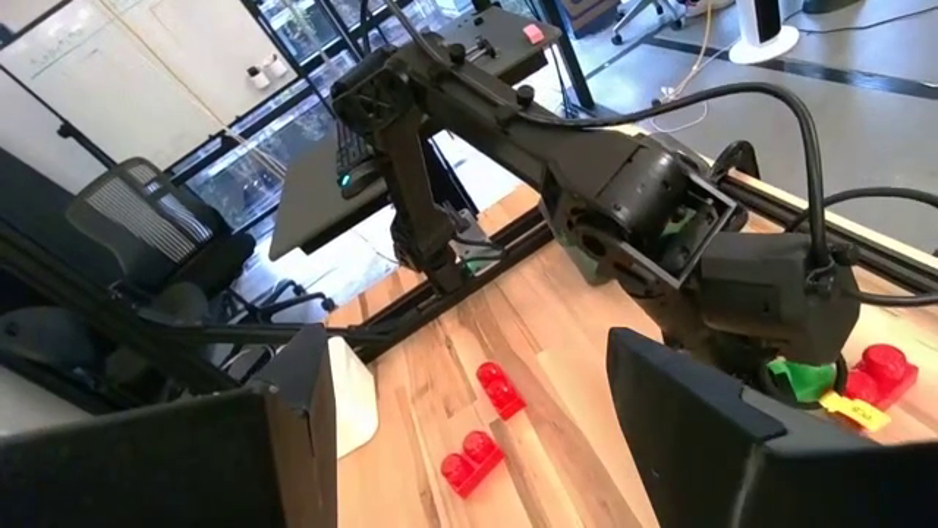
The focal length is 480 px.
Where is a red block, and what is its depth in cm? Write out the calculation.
Location: (466, 467)
Edges: (449, 483), (492, 440)
Size in the image = √((492 - 449)² + (483 - 440)²) = 61 px
Real size ≈ 6.0 cm
Depth = focal length × real size / size in the image = 480 × 6.0 / 61 = 47.2 cm
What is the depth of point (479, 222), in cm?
85.1
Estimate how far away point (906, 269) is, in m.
0.434
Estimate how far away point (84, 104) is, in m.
2.595
